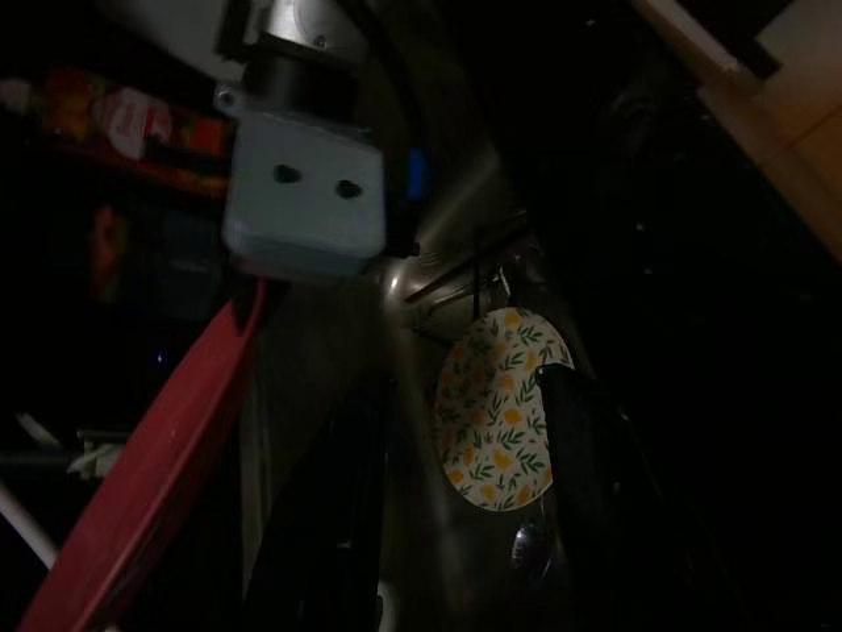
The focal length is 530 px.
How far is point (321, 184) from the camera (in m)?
0.170
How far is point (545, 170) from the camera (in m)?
0.192
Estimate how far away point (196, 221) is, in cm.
67.7
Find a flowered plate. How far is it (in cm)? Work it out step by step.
Location: (490, 428)
Opposite edges: (481, 505), (517, 308)
Apparent span = sqrt((517 - 481)^2 + (505 - 308)^2) = 200 px
Physical span ≈ 18.8 cm
Depth = focal length * physical span / apparent span = 530 * 18.8 / 200 = 49.8 cm
